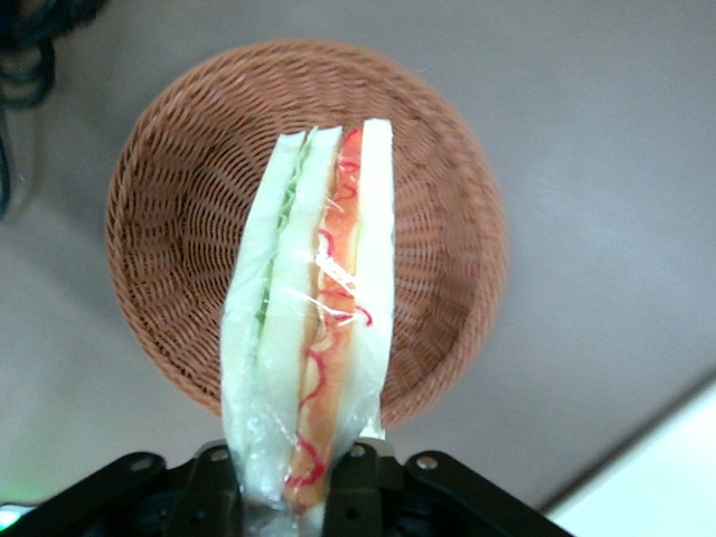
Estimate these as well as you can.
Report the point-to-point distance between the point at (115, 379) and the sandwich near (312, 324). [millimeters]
380

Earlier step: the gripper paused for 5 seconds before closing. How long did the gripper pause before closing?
The gripper paused for 5 seconds.

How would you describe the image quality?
Slightly soft, with glare on the plastic wrap

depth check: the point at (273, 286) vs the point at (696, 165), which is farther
point at (696, 165)

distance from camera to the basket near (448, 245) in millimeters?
334

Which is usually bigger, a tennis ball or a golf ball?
A tennis ball is bigger than a golf ball.

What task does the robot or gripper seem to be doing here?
Moving a wrapped sandwich into or out of a basket

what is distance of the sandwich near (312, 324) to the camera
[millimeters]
117

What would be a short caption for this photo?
Wrapped sandwich over a wicker basket

